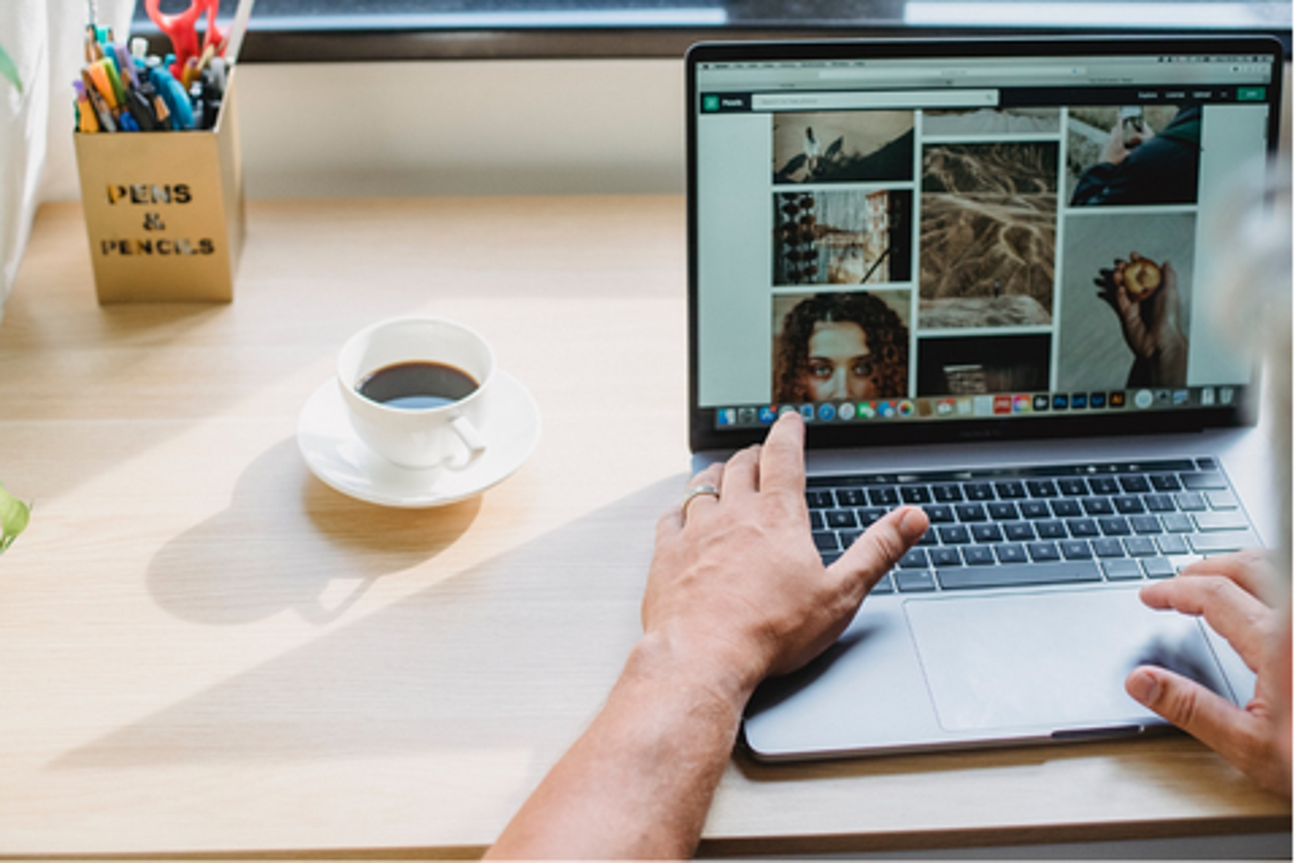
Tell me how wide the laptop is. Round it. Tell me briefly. Somewhere near 13 in.
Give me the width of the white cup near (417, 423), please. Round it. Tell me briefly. roughly 4 in
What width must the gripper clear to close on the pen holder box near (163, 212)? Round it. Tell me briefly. Around 4 in across.
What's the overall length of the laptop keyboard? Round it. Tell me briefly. around 10 in
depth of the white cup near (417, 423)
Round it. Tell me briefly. 41 in or so.
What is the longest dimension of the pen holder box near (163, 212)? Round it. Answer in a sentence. I'd guess 6 in.
